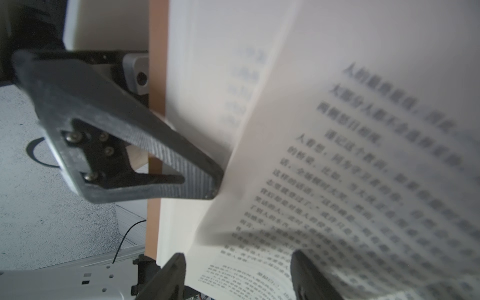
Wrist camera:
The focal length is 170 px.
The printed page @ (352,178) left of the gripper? no
